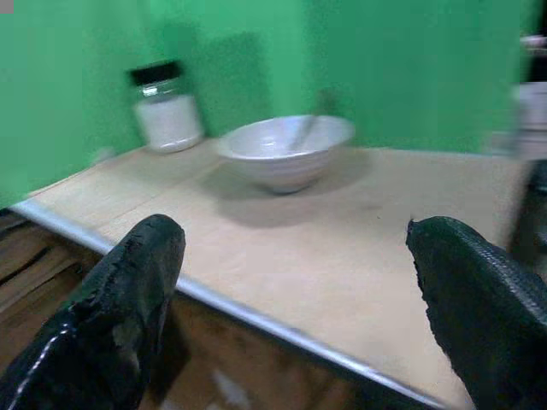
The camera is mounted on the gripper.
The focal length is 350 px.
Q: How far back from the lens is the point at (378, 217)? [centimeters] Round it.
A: 33 cm.
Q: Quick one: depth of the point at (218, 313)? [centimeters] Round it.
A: 26 cm.
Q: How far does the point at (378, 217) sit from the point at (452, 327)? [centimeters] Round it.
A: 25 cm.
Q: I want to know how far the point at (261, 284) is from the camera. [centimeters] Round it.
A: 27 cm.
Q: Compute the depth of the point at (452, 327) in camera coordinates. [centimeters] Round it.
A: 8 cm.
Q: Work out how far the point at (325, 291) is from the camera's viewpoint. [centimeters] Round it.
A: 26 cm.
